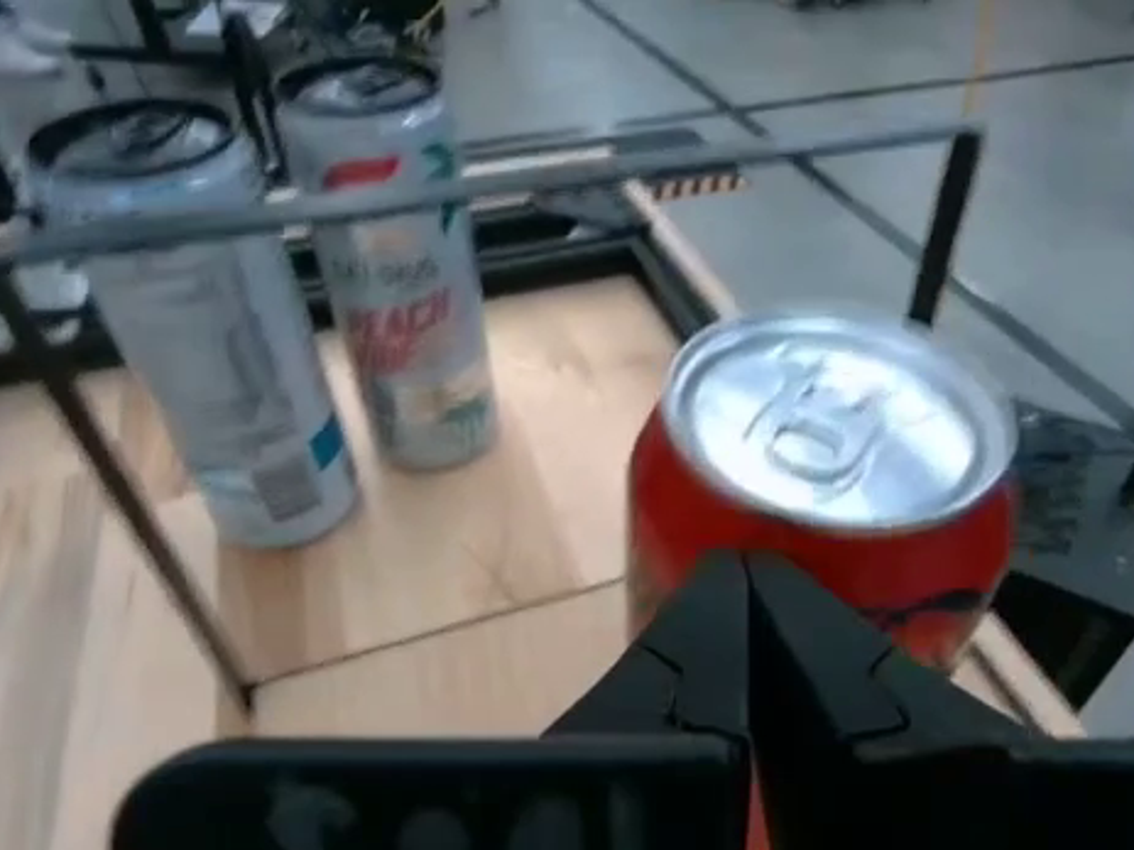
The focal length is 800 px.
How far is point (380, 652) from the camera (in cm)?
22.7
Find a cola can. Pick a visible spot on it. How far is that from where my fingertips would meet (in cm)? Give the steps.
Where the fingertips would meet: at (744, 581), depth ≈ 10.9 cm
Cola can: at (829, 437), depth ≈ 13.2 cm
Forward = object depth - fingertip depth = 13.2 - 10.9 = 2.3 cm
Right of the fingertips ≈ 1.6 cm
Down from the fingertips ≈ -2.0 cm
Straight-line distance = √(forward² + right² + down²) = √(2.3² + 1.6² + (-2.0)²) = 3.4 cm
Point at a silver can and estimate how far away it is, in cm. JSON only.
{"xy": [202, 307], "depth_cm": 23.3}
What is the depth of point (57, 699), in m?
0.26
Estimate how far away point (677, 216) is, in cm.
237.4
